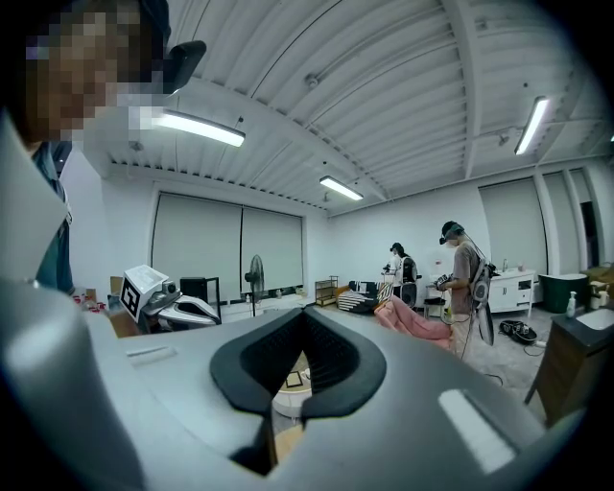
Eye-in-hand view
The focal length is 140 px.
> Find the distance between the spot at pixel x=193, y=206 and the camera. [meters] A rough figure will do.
2.59 m
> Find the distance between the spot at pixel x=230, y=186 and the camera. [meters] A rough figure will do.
2.86 m
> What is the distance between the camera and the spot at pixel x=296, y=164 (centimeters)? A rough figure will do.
239 cm
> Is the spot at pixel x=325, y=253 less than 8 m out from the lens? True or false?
true
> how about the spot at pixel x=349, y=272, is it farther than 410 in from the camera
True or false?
false
